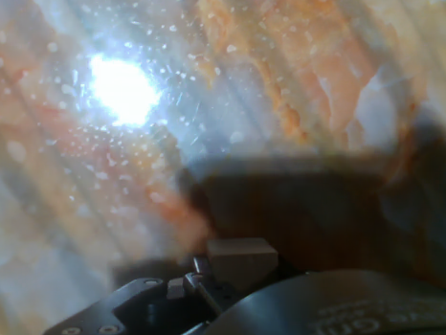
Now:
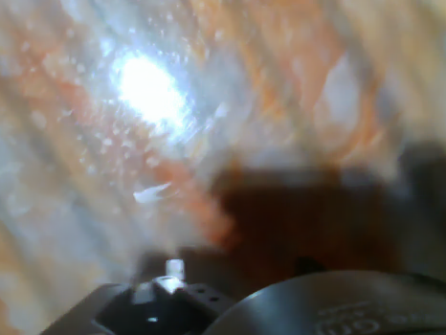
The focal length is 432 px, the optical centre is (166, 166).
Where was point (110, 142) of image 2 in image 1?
[105, 175]
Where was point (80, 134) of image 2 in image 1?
[67, 167]
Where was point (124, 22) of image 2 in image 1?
[119, 34]
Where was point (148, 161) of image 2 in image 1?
[152, 196]
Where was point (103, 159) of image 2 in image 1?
[97, 196]
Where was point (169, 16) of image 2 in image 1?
[173, 28]
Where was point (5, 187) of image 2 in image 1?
out of view
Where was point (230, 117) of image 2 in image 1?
[246, 145]
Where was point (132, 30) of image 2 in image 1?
[128, 44]
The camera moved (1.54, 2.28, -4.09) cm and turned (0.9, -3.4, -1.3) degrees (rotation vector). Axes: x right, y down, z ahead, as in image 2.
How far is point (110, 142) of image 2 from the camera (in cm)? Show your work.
Match in image 1: (105, 175)
Lens distortion: small
Corrected for the turn = (105, 175) rotated by (-0.9, 3.4, 1.3) degrees = (131, 181)
Shift in y = 181 - 142 = 39 px
Pixels from centre = 181 - 166 = 15 px
Depth = (focal length * move down - pixels from centre * move ahead) / shift = (432 * 2.28 - 15 * (-4.09)) / 39 = (984.96 - (-61.35)) / 39 = 1046.31 / 39 = 26.8 cm
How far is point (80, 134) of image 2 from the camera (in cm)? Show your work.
Match in image 1: (67, 167)
Lens distortion: small
Corrected for the turn = (67, 167) rotated by (-0.9, 3.4, 1.3) degrees = (94, 172)
Shift in y = 172 - 134 = 38 px
Pixels from centre = 172 - 166 = 6 px
Depth = (focal length * move down - pixels from centre * move ahead) / shift = (432 * 2.28 - 6 * (-4.09)) / 38 = (984.96 - (-24.54)) / 38 = 1009.5 / 38 = 26.6 cm
